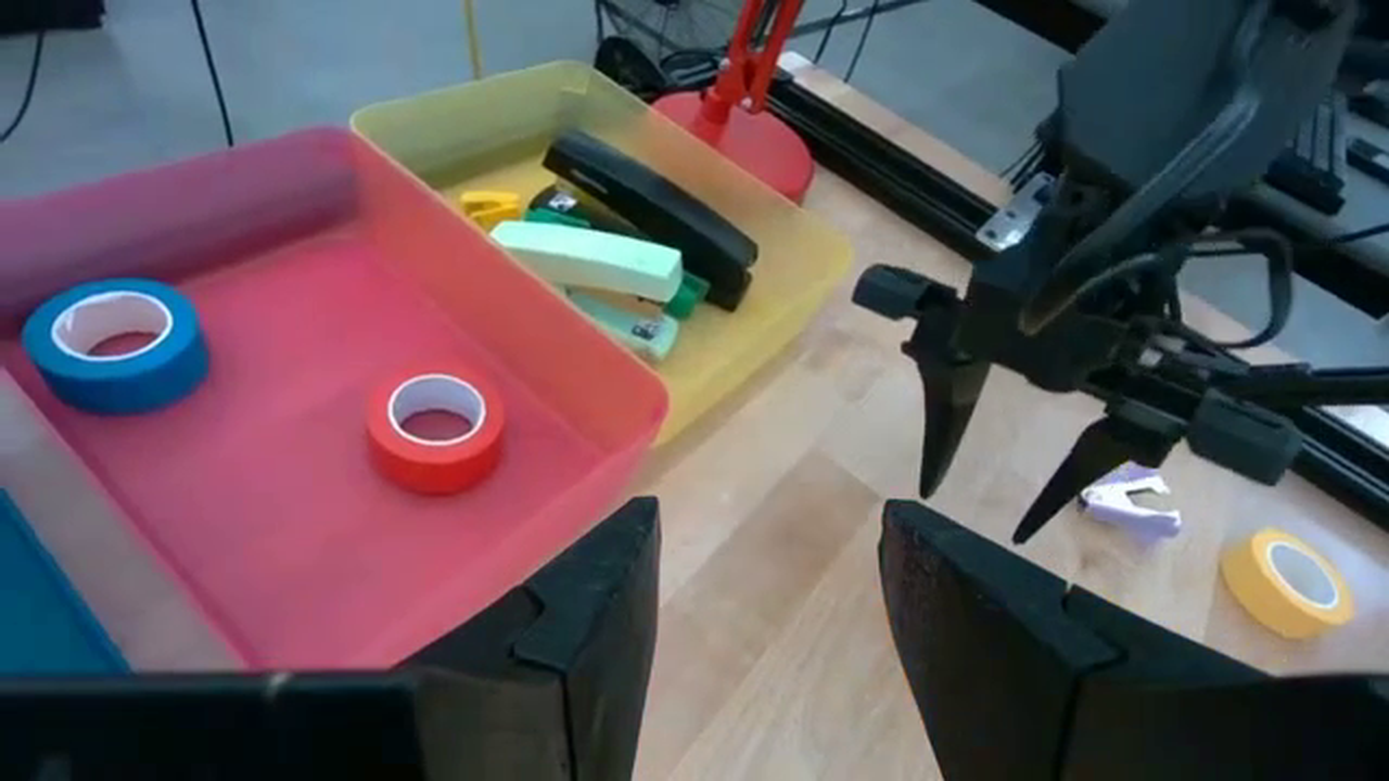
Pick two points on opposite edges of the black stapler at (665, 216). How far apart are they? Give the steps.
True size ≈ 15.0 cm
Edge pixels: (565, 133), (747, 284)
Apparent size = sqrt((747 - 565)^2 + (284 - 133)^2) = 236 px
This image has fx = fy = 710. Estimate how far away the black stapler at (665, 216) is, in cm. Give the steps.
Depth = focal length * true size / apparent size = 710 * 15.0 / 236 = 45.1 cm
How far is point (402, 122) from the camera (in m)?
0.417
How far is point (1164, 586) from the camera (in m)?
0.410
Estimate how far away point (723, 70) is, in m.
0.544
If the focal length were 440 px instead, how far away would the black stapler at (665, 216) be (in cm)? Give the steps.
Depth = focal length * true size / apparent size = 440 * 15.0 / 236 = 28.0 cm
